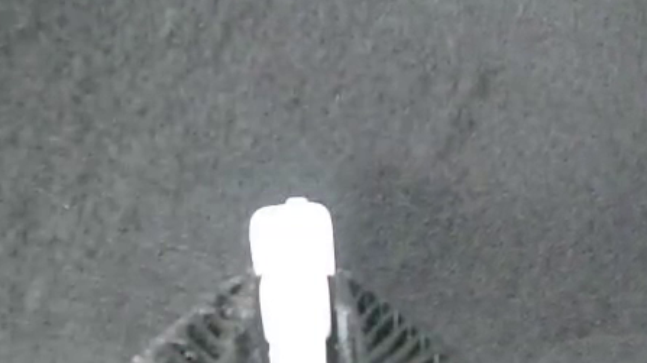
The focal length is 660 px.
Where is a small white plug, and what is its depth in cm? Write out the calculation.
Position in the image: (294, 261)
Endpoints: (260, 308), (329, 301)
Size in the image = sqrt((329 - 260)**2 + (308 - 301)**2) = 69 px
Real size ~ 1.3 cm
Depth = focal length * real size / size in the image = 660 * 1.3 / 69 = 12.4 cm
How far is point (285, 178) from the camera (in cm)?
15.0
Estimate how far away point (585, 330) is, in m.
0.165
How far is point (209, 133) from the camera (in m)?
0.146
